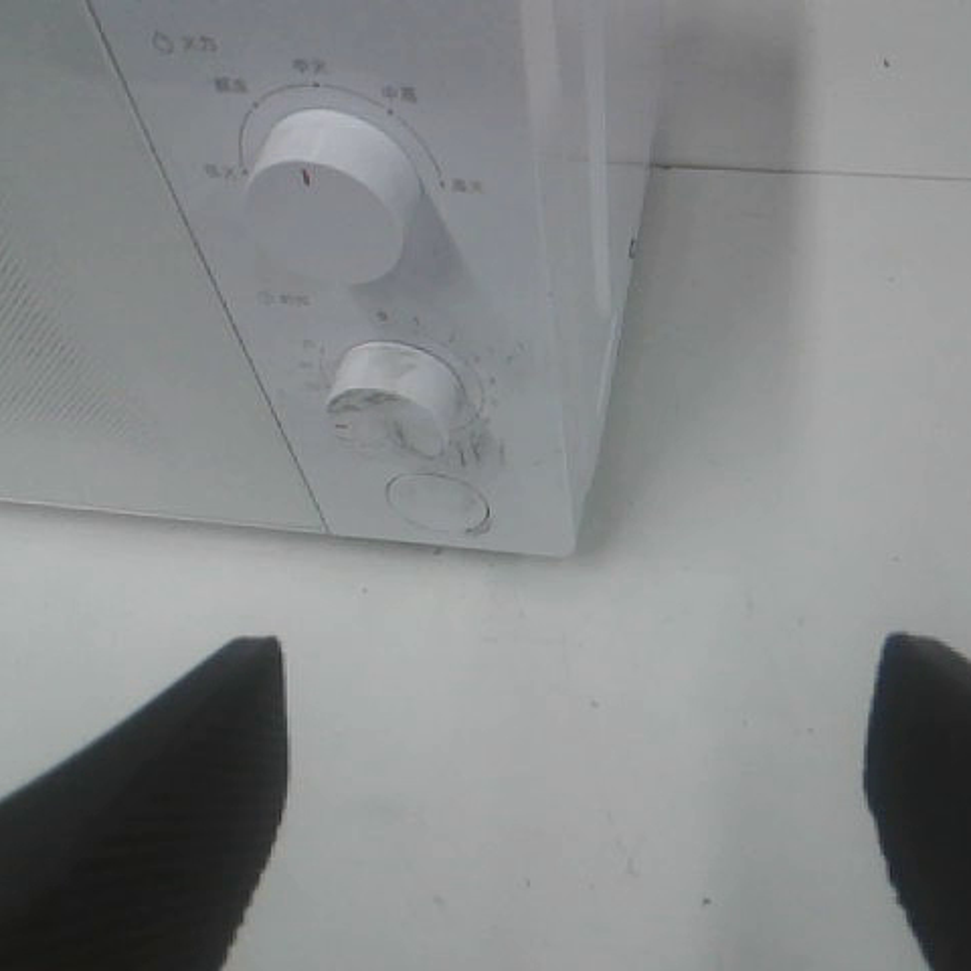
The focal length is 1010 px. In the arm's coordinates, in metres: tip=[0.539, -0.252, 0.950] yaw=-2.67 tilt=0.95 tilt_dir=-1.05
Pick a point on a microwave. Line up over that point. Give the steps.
Microwave: pixel (284, 263)
Spot straight below the gripper: (603, 958)
Gap right in the picture ≈ -0.072 m
Gap up in the picture ≈ 0.130 m
Picture right, in the arm's axes = (cos(yaw), sin(yaw)) = (cos(-2.67), sin(-2.67)) = (-0.891, -0.454)
Picture up, in the arm's axes = (-sin(yaw), cos(yaw)) = (0.454, -0.891)
Move = gap right × picture right + gap up × picture up = -0.072 × (-0.891, -0.454) + 0.130 × (0.454, -0.891) = (0.123, -0.083) m
Goal = tip + move = (0.539, -0.252) + (0.123, -0.083) = (0.662, -0.335) m
Distance to move = √(0.123² + (-0.083)²) = 0.148 m
Lined up already (within 0.02 m)? 0.148 ≥ 0.02, so no
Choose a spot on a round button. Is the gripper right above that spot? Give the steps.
Round button: pixel (332, 191)
Spot straight below the gripper: (603, 958)
Gap right in the picture ≈ -0.055 m
Gap up in the picture ≈ 0.130 m
Picture right, in the arm's axes = (cos(yaw), sin(yaw)) = (cos(-2.67), sin(-2.67)) = (-0.891, -0.454)
Picture up, in the arm's axes = (-sin(yaw), cos(yaw)) = (0.454, -0.891)
Move = gap right × picture right + gap up × picture up = -0.055 × (-0.891, -0.454) + 0.130 × (0.454, -0.891) = (0.108, -0.091) m
Goal = tip + move = (0.539, -0.252) + (0.108, -0.091) = (0.647, -0.343) m
Distance to move = √(0.108² + (-0.091)²) = 0.141 m
Lined up (within 0.02 m)? 0.141 ≥ 0.02, so no
